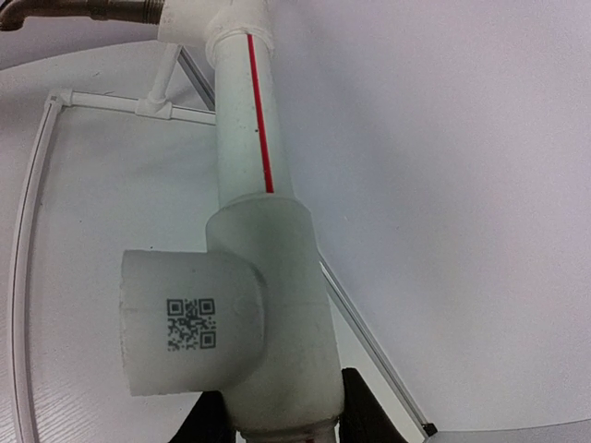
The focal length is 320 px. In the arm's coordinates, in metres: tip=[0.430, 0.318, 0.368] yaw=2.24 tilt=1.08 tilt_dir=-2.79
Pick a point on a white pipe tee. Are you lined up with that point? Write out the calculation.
White pipe tee: at (268, 314)
Spot straight below the gripper: (296, 381)
Error right in the picture ≈ -0.024 m
Error up in the picture ≈ 0.014 m
Picture right, in the arm's axes = (cos(yaw), sin(yaw)) = (cos(2.24), sin(2.24)) = (-0.620, 0.784)
Picture up, in the arm's axes = (-sin(yaw), cos(yaw)) = (-0.784, -0.620)
Move = error right · picture right + error up · picture up = -0.024 · (-0.620, 0.784) + 0.014 · (-0.784, -0.620) = (0.004, -0.027) m
New position = tip + move = (0.430, 0.318) + (0.004, -0.027) = (0.434, 0.291) m
Length of the move = √(0.004² + (-0.027)²) = 0.027 m
Lined up (within 0.02 m)? 0.027 ≥ 0.02, so no
